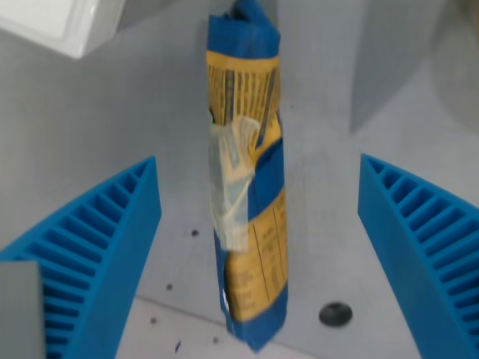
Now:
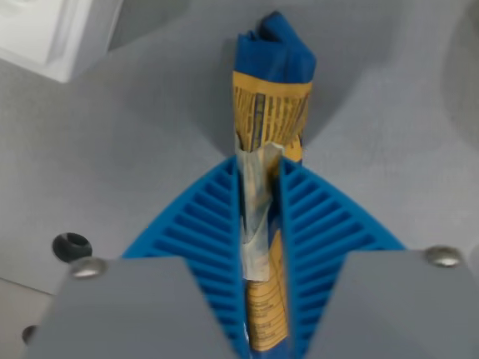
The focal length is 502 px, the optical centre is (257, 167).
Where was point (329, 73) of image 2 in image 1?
[302, 54]
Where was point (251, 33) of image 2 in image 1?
[225, 15]
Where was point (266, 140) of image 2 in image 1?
[238, 114]
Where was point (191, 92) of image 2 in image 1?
[172, 73]
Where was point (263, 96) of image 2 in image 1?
[232, 72]
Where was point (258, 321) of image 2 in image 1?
[239, 290]
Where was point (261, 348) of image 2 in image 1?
[242, 317]
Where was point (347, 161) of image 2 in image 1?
[322, 138]
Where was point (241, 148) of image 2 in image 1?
[215, 122]
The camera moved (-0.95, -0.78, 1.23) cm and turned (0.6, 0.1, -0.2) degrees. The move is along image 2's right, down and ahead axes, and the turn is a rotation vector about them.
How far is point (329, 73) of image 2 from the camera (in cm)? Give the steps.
In image 1: (302, 54)
Lens distortion: small
Corrected for the turn = (302, 54) rotated by (-0.6, -0.1, 0.2) degrees = (301, 60)
Shift in x = 301 − 329 = -28 px
Pixels from centre = 301 − 257 = 44 px
Depth = (focal length × move right − pixels from centre × move ahead) ÷ shift = (502 × (-0.95) − 44 × 1.23) ÷ (-28) = (-476.9 − 54.12) ÷ (-28) = -531.02 ÷ (-28) = 19.0 cm
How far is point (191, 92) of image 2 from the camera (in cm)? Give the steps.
In image 1: (172, 73)
Lens distortion: small
Corrected for the turn = (172, 73) rotated by (-0.6, -0.1, 0.2) degrees = (172, 78)
Shift in x = 172 − 191 = -19 px
Pixels from centre = 172 − 257 = -85 px
Depth = (focal length × move right − pixels from centre × move ahead) ÷ shift = (502 × (-0.95) − (-85) × 1.23) ÷ (-19) = (-476.9 − (-104.55)) ÷ (-19) = -372.35 ÷ (-19) = 19.6 cm
